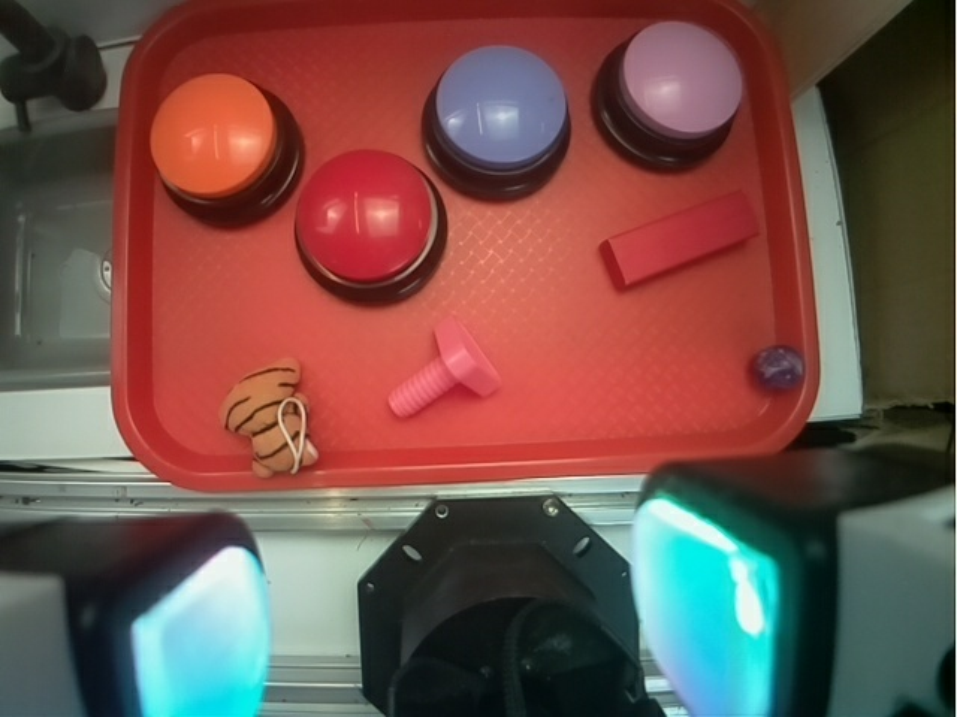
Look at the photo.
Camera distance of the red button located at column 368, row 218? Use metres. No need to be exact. 0.26
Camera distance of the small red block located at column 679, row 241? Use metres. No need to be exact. 0.28
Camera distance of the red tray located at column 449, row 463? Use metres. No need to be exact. 0.28
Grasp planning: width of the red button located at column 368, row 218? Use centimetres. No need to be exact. 8
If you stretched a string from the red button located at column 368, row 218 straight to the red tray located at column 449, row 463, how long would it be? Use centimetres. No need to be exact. 14
